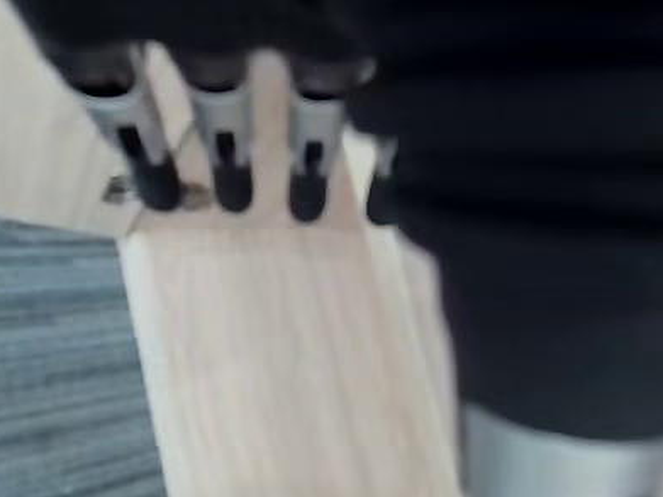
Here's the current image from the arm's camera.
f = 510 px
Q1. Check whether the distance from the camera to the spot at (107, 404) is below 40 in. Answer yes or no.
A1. Yes.

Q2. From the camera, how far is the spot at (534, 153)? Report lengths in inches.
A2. 1.6 in or so.

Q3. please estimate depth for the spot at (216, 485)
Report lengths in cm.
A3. Approximately 53.2 cm.

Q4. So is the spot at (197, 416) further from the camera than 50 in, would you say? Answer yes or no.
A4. No.

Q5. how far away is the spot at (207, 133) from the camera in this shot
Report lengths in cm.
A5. Around 15.3 cm.

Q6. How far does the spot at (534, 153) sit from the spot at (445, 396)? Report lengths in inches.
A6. That's roughly 8.7 in.

